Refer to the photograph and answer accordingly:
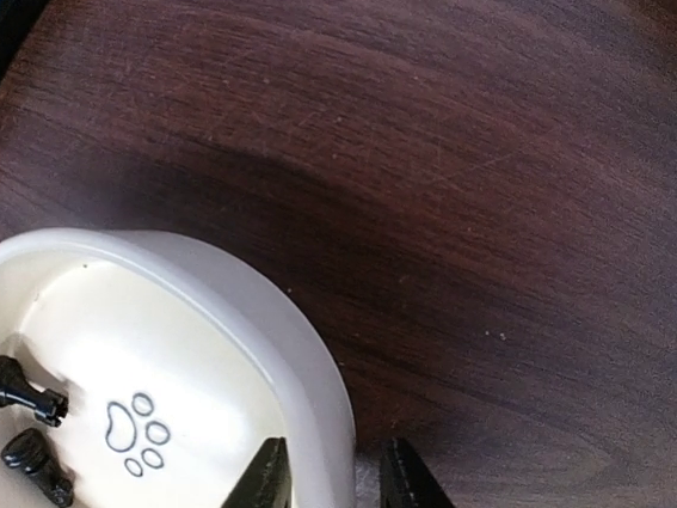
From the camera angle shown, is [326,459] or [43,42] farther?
[43,42]

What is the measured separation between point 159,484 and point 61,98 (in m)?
0.127

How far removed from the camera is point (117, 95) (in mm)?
104

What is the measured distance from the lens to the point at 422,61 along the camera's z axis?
100mm

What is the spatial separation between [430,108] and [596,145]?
5.2 cm

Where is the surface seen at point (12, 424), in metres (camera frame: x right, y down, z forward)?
(-0.112, 0.060, 0.100)

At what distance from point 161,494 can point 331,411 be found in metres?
0.069

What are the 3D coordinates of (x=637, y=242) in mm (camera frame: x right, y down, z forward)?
(91, -3, 101)

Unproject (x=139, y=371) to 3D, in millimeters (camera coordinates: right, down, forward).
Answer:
(-54, 32, 99)

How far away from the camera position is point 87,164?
0.106 metres

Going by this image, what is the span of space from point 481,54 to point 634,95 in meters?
0.054

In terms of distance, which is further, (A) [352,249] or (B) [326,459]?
(A) [352,249]

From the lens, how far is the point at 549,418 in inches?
4.18

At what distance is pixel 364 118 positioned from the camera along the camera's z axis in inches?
4.01

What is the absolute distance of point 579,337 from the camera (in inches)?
4.09

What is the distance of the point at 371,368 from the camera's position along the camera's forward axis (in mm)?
107

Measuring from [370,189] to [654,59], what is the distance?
0.357 feet

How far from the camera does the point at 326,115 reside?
4.03 inches

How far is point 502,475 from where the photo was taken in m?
0.108

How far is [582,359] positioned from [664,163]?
6.8 cm
